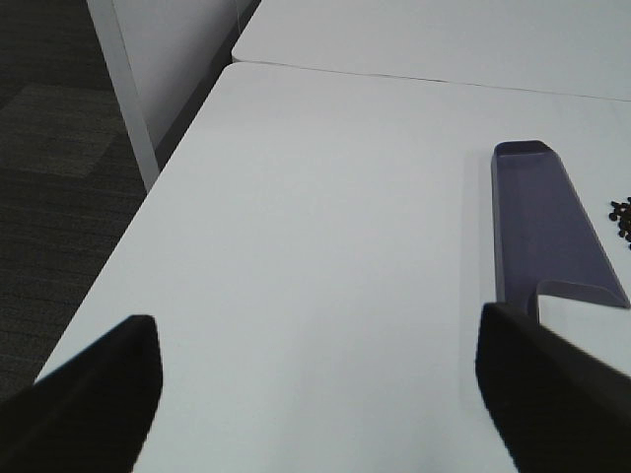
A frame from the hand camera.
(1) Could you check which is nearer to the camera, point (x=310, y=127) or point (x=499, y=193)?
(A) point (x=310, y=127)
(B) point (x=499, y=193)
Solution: B
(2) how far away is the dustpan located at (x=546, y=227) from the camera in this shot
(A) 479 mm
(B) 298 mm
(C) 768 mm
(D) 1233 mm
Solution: A
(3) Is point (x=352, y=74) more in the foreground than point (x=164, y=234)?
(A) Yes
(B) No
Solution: B
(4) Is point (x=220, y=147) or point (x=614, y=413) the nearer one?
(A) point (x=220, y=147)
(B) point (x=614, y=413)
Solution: B
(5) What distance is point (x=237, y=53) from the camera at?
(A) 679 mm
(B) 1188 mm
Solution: A
